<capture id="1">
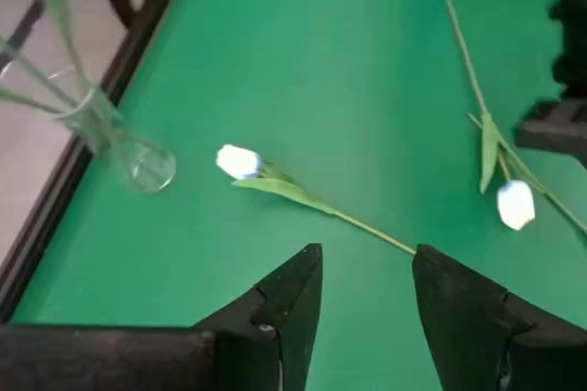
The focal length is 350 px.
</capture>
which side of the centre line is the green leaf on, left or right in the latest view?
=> right
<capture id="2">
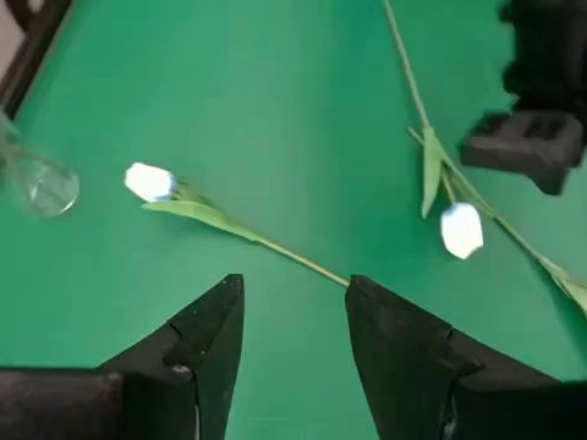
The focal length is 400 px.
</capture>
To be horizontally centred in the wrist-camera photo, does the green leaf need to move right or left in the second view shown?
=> left
